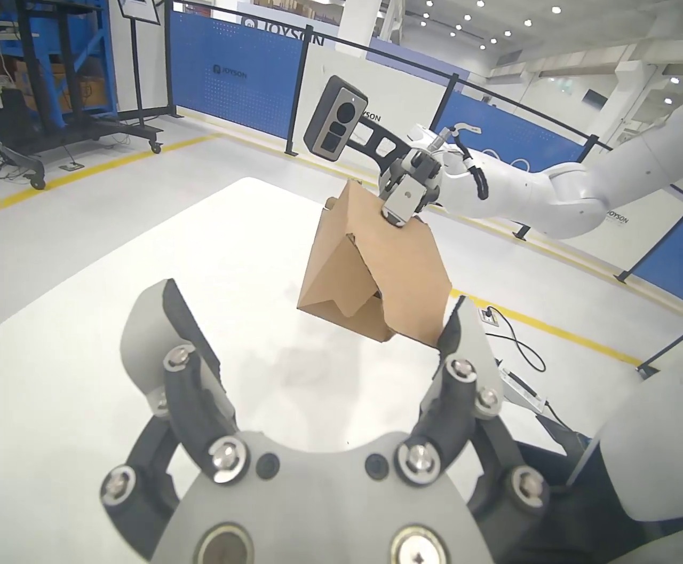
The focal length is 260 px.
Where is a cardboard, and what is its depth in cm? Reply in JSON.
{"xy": [375, 279], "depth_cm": 13.9}
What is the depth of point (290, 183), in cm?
239.3
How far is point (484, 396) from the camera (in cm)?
7.8
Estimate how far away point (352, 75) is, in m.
2.42
